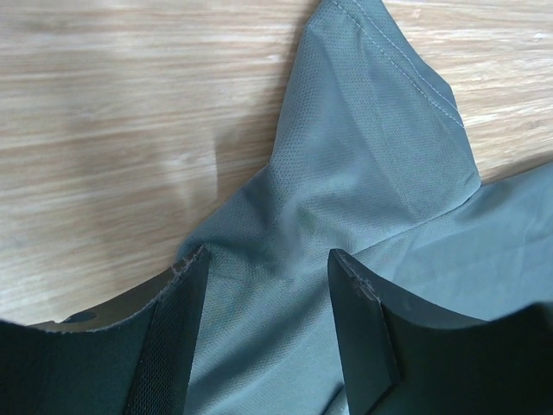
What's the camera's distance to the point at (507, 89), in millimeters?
approximately 235 mm
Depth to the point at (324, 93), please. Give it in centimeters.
approximately 15.8 cm
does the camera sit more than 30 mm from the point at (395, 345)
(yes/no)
yes
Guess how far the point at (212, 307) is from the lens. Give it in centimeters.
approximately 16.1 cm
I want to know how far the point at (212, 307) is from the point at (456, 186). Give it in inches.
approximately 6.9 in
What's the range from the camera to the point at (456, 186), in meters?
approximately 0.225 m
